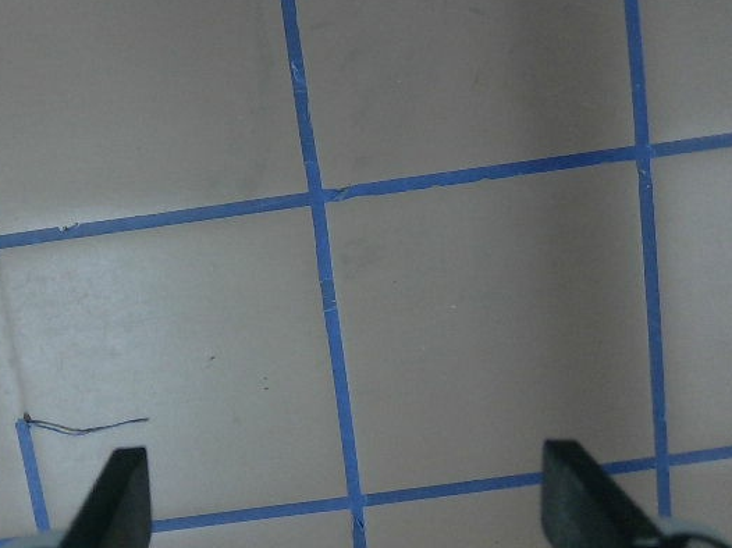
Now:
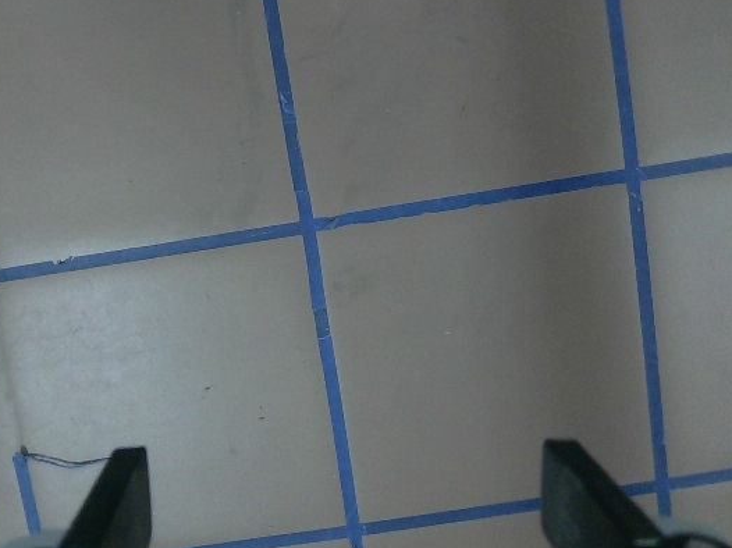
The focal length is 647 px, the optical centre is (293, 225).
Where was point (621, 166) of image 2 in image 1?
[631, 142]
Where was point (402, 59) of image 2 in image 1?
[416, 29]
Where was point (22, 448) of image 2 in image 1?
[25, 415]
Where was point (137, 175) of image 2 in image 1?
[145, 142]
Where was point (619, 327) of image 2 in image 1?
[625, 304]
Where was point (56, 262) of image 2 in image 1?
[61, 228]
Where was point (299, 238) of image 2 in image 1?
[308, 209]
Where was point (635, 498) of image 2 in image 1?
[634, 474]
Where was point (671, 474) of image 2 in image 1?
[671, 451]
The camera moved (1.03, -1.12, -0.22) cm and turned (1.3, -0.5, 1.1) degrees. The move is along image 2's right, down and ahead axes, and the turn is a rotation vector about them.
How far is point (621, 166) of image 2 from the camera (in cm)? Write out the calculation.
Same point in image 1: (631, 142)
Lens distortion: small
With the camera's turn undone = (631, 142) rotated by (-1.3, 0.5, -1.1) degrees = (636, 150)
Disparity in y = 150 - 166 = -16 px
Pixels from centre = 150 - 225 = -75 px
Depth = (focal length · move down - pixels from centre · move ahead) / disparity = (647 · (-1.12) - (-75) · (-0.22)) / (-16) = (-724.64 - 16.5) / (-16) = -741.14 / (-16) = 46.3 cm
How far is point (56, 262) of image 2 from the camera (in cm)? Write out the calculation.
Same point in image 1: (61, 228)
Lens distortion: small
With the camera's turn undone = (61, 228) rotated by (-1.3, 0.5, -1.1) degrees = (67, 247)
Disparity in y = 247 - 262 = -15 px
Pixels from centre = 247 - 225 = 22 px
Depth = (focal length · move down - pixels from centre · move ahead) / disparity = (647 · (-1.12) - 22 · (-0.22)) / (-15) = (-724.64 - (-4.84)) / (-15) = -719.8 / (-15) = 48.0 cm
